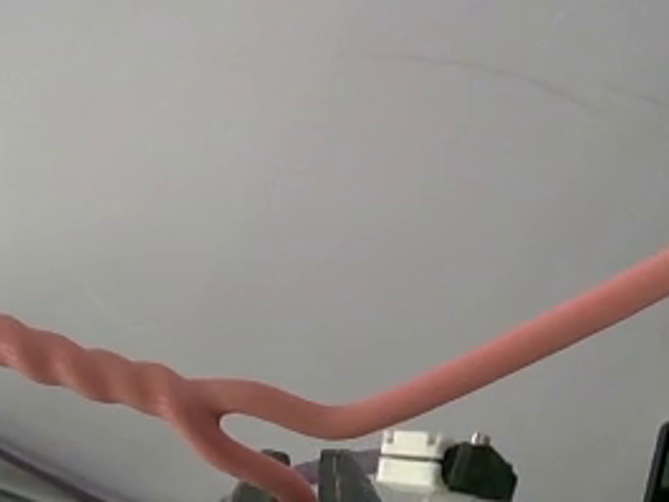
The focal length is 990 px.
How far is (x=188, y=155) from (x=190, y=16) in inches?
3.27

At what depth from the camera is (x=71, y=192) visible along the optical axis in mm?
603

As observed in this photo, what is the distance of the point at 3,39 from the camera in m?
0.55

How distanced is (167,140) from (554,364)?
11.58 inches

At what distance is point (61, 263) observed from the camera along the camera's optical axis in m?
0.63

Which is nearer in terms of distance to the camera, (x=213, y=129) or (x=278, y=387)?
(x=213, y=129)

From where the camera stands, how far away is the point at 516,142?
579 mm

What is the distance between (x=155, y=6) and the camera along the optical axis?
54.4cm

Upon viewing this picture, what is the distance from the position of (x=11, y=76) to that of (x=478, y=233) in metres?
0.29

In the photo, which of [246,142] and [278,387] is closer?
[246,142]

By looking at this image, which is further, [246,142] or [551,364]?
[551,364]

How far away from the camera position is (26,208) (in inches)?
23.97

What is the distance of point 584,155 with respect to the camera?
58.1 cm

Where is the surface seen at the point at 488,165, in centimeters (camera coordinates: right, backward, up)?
(9.0, -58.6, 4.9)

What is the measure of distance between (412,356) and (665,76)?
0.24m

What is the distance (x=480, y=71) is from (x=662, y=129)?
0.11 meters

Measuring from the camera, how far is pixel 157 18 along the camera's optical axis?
1.795ft

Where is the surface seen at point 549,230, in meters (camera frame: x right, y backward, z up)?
(0.131, -0.609, 0.012)

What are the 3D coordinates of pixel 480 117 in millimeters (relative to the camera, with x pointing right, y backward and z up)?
(83, -571, 75)

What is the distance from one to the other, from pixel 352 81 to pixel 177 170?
117 mm

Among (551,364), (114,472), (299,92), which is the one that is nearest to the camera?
(299,92)

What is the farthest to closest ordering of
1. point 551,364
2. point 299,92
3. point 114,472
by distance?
point 114,472 > point 551,364 > point 299,92

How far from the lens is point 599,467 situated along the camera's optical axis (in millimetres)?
714
